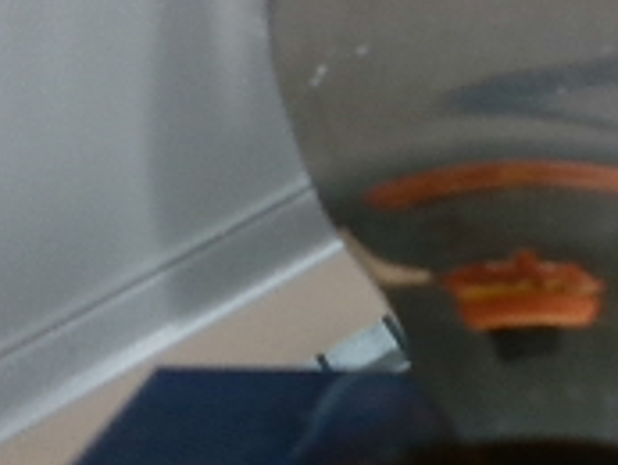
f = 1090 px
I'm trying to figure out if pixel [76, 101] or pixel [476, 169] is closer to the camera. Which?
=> pixel [476, 169]
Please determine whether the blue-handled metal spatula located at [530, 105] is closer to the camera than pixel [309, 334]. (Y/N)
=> Y
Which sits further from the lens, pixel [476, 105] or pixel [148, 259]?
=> pixel [148, 259]
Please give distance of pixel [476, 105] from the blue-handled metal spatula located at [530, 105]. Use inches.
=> 0.2 inches
